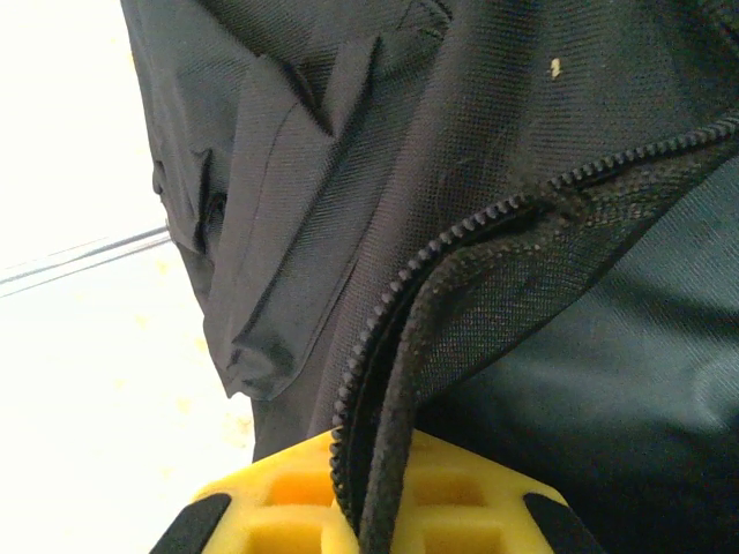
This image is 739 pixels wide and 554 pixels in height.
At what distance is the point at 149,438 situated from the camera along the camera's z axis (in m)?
0.631

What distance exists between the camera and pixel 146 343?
67.4 cm

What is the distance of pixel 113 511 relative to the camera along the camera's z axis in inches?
23.05

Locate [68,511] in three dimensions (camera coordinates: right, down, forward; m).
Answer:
(-0.388, 0.303, 0.567)

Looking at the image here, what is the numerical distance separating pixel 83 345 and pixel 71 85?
1.266ft

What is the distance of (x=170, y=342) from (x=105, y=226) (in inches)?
7.63

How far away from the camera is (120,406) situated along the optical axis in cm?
63.1

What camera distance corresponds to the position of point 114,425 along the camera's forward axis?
0.620 m

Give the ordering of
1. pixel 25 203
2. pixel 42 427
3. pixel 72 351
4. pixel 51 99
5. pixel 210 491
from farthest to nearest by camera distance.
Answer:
pixel 72 351 → pixel 42 427 → pixel 25 203 → pixel 51 99 → pixel 210 491

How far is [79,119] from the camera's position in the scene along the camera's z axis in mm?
445

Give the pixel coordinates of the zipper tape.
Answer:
(393, 382)

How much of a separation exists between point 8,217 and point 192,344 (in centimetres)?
28.8

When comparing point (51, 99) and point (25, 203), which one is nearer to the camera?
point (51, 99)

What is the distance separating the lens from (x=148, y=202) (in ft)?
2.138

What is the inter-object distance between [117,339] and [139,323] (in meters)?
0.037

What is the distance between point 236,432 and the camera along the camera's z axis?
2.234 ft

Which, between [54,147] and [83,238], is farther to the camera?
[83,238]

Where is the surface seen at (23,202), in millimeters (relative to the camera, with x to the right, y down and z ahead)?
(-402, -81, 513)
